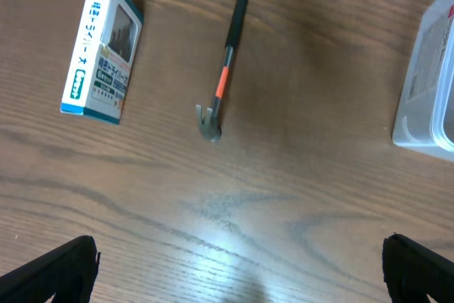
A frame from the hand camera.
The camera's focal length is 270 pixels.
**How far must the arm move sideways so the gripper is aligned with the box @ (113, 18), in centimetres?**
left 13.0 centimetres

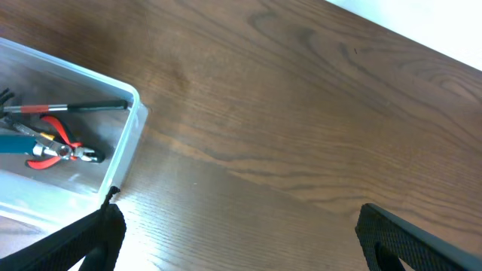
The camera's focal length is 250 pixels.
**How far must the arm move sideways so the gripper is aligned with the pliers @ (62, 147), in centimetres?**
left 25.1 centimetres

